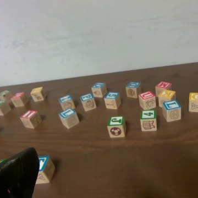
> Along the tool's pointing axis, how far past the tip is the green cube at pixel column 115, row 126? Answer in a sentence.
The remaining forward travel before the fingers are even with the green cube at pixel column 115, row 126 is 21.1 centimeters.
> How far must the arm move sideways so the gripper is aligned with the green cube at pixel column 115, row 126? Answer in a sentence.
Measured left/right from the fingertips, the green cube at pixel column 115, row 126 sits 2.0 centimeters to the left.
